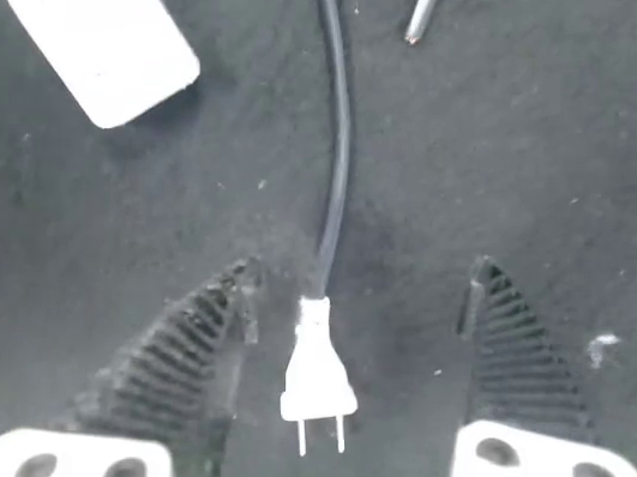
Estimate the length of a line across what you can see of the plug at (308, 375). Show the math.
Real size ≈ 1.8 cm
Opposite edges: (286, 375), (346, 375)
Apparent size = 346 - 286 = 60 px
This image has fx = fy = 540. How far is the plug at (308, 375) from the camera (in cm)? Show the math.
Depth = focal length · real size / apparent size = 540 · 1.8 / 60 = 16.2 cm
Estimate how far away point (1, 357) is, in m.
0.17
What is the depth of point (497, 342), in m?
0.10
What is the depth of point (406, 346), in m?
0.18
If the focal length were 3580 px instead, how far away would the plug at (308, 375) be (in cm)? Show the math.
Depth = focal length · real size / apparent size = 3580 · 1.8 / 60 = 107.4 cm
